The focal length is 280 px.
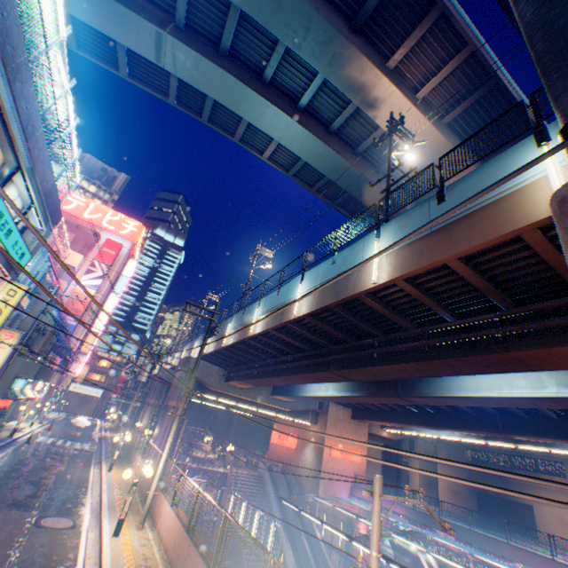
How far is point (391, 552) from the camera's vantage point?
2512 cm

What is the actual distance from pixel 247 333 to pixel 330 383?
9152mm

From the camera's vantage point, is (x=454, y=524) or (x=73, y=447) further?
(x=73, y=447)

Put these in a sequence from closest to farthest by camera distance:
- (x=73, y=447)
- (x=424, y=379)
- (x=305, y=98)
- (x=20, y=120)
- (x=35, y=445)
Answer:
(x=20, y=120) < (x=424, y=379) < (x=305, y=98) < (x=35, y=445) < (x=73, y=447)

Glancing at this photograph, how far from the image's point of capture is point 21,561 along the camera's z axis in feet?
25.9

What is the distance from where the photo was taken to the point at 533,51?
23.6 feet

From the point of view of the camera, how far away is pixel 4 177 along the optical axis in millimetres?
11414

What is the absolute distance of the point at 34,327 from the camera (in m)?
17.8

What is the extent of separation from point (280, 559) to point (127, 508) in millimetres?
8238

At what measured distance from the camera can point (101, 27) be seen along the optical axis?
16.9m

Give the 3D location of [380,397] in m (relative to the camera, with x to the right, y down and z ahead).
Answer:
(6.43, 7.55, 18.95)

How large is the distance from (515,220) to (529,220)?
291mm

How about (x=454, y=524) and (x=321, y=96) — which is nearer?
(x=321, y=96)

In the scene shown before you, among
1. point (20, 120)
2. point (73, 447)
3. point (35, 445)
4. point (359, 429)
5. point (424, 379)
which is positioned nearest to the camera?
point (20, 120)

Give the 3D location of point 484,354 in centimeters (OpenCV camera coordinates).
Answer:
(645, 227, 916)

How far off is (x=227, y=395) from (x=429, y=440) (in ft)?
132

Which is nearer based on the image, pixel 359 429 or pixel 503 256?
pixel 503 256

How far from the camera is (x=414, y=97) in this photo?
17812 millimetres

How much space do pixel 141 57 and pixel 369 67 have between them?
15.4m

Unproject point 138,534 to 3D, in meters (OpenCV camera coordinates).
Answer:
(-5.41, 9.35, 10.59)

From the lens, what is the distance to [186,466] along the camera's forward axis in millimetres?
20203

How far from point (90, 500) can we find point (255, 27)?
26.6m

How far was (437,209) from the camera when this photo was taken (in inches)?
338
